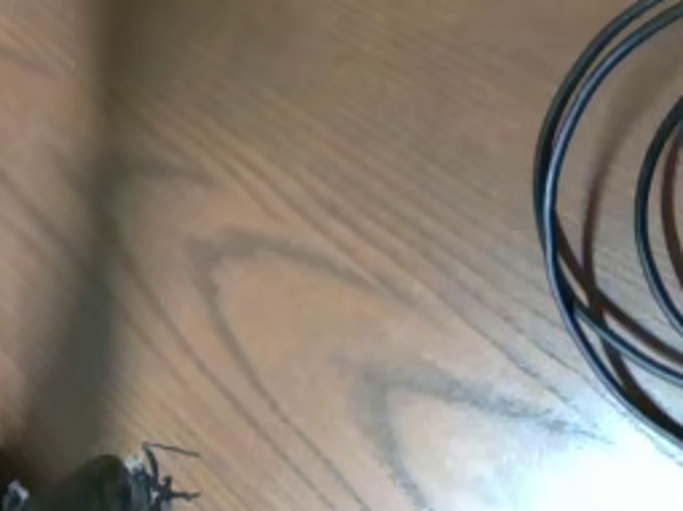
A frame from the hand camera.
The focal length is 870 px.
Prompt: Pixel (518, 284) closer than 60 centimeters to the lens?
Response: yep

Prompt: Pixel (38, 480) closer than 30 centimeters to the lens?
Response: nope

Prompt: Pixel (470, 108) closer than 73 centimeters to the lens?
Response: yep

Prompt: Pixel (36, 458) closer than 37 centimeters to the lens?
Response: nope

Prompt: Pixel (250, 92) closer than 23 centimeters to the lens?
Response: nope

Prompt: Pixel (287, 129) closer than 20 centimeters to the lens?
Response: nope

